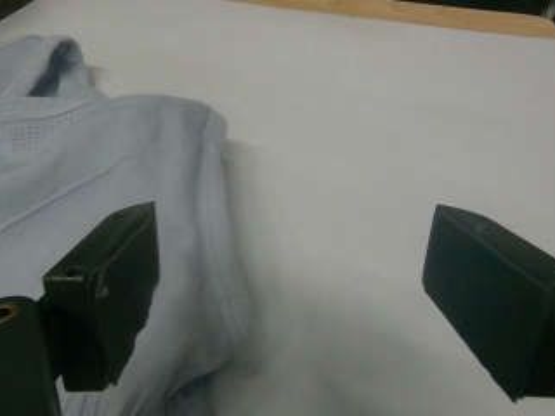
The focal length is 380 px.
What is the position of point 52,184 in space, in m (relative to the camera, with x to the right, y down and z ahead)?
(-0.124, -0.013, 0.200)

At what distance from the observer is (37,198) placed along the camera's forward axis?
0.648 ft

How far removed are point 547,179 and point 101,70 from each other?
1.123 feet

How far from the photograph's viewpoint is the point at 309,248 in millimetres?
204

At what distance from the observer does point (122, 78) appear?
31.0 cm

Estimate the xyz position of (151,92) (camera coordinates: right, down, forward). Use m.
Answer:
(-0.101, -0.093, 0.297)

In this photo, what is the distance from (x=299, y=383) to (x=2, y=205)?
0.589ft

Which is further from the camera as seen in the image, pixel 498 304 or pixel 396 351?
pixel 396 351

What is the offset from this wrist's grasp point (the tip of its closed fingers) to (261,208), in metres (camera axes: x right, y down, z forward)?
(-0.012, -0.006, 0.109)

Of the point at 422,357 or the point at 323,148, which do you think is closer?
the point at 422,357

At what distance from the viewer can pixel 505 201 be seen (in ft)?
0.736

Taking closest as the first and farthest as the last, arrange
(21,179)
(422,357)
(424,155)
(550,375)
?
(550,375), (422,357), (21,179), (424,155)

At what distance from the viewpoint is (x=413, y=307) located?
0.184m

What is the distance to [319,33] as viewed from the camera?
35.4 cm

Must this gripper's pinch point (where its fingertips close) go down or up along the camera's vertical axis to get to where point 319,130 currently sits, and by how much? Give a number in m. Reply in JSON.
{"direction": "up", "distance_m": 0.060}

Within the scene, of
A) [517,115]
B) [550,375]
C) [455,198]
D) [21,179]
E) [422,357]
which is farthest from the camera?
[517,115]

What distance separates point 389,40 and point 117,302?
0.347 meters

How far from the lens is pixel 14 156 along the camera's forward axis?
0.215 metres

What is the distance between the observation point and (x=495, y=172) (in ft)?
0.784

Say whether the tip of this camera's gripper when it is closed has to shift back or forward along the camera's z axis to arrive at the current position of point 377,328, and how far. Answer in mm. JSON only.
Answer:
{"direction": "forward", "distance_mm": 65}

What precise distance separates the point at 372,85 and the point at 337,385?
224 mm

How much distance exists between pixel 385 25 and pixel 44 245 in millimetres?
345

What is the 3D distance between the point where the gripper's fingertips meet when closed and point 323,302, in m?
0.085

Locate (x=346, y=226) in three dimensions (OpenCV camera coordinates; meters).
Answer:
(0.038, 0.010, 0.214)

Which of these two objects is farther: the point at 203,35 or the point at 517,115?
the point at 203,35

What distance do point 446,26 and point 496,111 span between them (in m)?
0.169

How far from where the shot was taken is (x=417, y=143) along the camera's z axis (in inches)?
10.11
